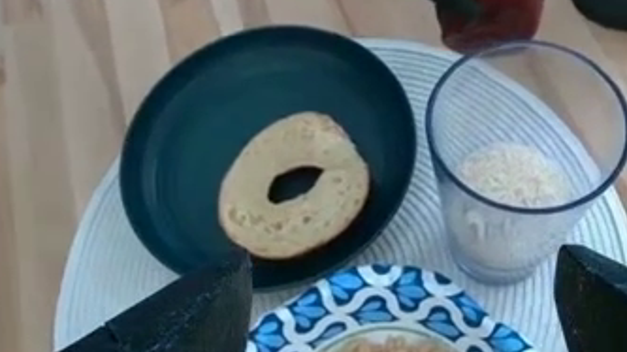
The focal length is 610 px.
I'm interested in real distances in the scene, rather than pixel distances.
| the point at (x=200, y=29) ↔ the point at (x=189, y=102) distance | 0.092m |
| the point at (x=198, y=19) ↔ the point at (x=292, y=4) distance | 0.078m |
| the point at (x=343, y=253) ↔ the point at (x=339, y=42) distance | 0.155m |
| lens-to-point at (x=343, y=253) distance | 0.368m |
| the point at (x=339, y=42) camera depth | 0.435m |
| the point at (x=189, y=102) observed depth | 0.445m |
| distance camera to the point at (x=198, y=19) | 0.513m |
